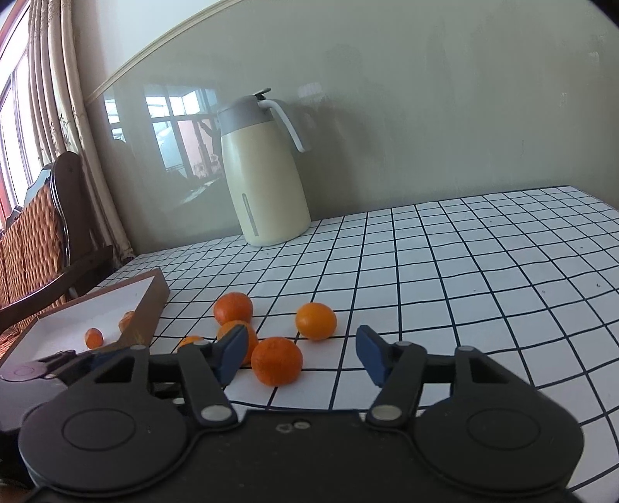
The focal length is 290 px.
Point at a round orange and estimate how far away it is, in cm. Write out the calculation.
Pixel: (314, 320)
Opposite edges: (296, 314), (335, 328)
Size in pixels = sqrt((335 - 296)^2 + (328 - 314)^2) = 41 px
Real size ≈ 3.6 cm
Depth = focal length * real size / size in pixels = 290 * 3.6 / 41 = 25.5 cm
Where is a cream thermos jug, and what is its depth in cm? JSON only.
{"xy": [265, 185], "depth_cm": 47.1}
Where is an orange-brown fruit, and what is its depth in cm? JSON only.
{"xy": [233, 306], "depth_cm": 28.6}
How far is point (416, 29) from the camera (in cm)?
38.8
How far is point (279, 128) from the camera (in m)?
0.468
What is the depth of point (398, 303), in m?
0.266
